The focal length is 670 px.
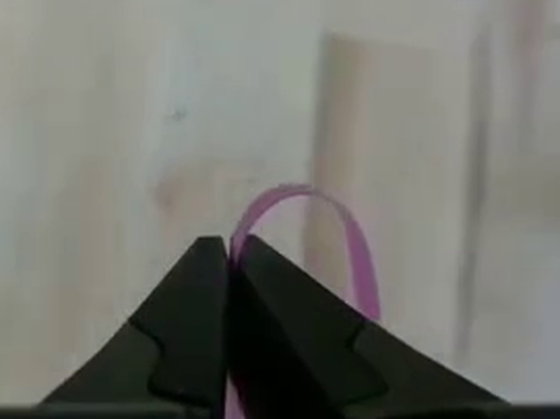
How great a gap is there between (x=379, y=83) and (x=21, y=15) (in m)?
0.091

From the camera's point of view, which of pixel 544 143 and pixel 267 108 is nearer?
pixel 267 108

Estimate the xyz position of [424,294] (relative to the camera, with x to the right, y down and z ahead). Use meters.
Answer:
(0.036, 0.021, 0.180)

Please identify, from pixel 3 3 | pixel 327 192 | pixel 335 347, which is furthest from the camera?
pixel 327 192

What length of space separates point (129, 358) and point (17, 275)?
96 mm

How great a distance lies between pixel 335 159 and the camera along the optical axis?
6.82 inches

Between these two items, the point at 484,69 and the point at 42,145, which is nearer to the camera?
the point at 42,145

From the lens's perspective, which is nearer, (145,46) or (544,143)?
(145,46)

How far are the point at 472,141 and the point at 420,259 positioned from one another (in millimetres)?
34

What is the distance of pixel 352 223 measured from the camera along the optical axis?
6.86 inches

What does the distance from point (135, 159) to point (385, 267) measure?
0.068 m

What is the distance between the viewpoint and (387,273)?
17.7 centimetres

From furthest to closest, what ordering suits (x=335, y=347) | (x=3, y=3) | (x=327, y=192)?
(x=327, y=192), (x=3, y=3), (x=335, y=347)

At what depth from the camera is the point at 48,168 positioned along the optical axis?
152 millimetres

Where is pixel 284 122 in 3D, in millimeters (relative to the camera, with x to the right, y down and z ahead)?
(0, -22, 169)

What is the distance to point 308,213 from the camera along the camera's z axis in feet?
0.561

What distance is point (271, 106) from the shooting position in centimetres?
16.8

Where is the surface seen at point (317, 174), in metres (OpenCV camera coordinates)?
(0.009, -0.009, 0.172)

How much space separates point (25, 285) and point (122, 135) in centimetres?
4.2

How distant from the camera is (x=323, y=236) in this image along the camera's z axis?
172 millimetres

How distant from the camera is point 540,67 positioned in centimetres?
19.1

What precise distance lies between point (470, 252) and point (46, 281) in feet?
0.352

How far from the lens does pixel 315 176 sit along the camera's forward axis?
171 millimetres
